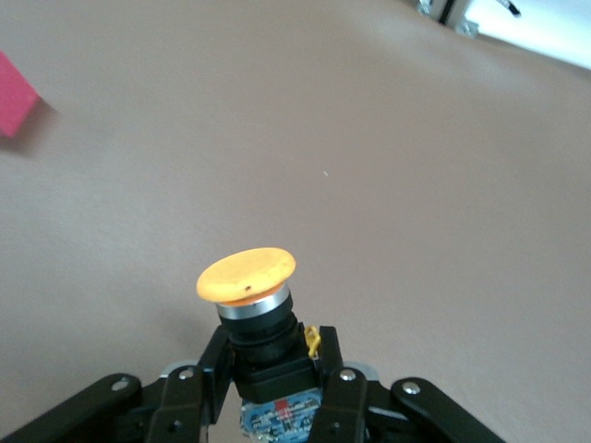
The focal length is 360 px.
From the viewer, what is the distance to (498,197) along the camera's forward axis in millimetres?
342

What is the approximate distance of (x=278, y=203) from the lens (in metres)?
0.34

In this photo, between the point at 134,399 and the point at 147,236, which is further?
the point at 147,236

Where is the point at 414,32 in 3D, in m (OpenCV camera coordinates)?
(0.142, -0.237, 0.436)

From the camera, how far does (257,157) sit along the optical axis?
0.36m

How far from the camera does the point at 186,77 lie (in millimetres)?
399

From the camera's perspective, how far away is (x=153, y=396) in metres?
0.11

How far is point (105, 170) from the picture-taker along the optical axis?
13.58 inches

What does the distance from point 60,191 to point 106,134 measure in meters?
0.07

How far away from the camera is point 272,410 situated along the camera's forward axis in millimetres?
137

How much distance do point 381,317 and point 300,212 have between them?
0.12m

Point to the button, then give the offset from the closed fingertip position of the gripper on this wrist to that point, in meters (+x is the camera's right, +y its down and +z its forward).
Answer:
[247, 275], offset (-0.008, -0.045, -0.038)

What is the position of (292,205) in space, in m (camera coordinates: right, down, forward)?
(-0.006, -0.019, 0.334)

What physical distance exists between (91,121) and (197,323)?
24.4 centimetres

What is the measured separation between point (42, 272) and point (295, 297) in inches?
8.49

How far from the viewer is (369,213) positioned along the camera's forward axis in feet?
1.09

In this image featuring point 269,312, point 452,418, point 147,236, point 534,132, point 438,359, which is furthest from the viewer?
point 534,132
